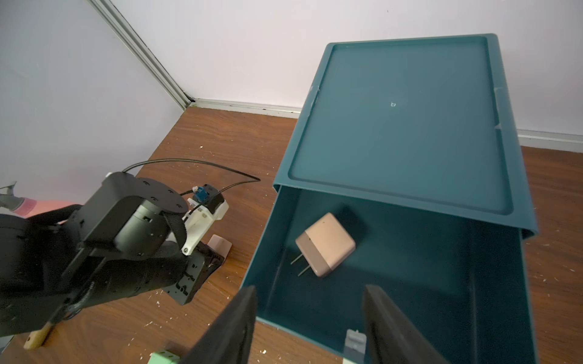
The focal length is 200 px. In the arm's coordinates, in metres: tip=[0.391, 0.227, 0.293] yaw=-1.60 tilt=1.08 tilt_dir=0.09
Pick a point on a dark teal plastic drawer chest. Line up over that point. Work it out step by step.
Dark teal plastic drawer chest: at (410, 125)
Spot straight below the gripper: (316, 309)
Gap right in the picture ≈ 0.095 m
Gap up in the picture ≈ 0.137 m
Picture right, in the arm's axes = (cos(yaw), sin(yaw)) = (cos(-1.60), sin(-1.60)) = (-0.029, -1.000)
Picture up, in the arm's axes = (-sin(yaw), cos(yaw)) = (1.000, -0.029)
Move = gap right × picture right + gap up × picture up = 0.095 × (-0.029, -1.000) + 0.137 × (1.000, -0.029) = (0.134, -0.099) m
Target = tip + move = (0.391, 0.227) + (0.134, -0.099) = (0.525, 0.128) m
Length of the move = √(0.134² + (-0.099)²) = 0.167 m
Lined up before moving (within 0.02 m)? 0.167 ≥ 0.02, so no
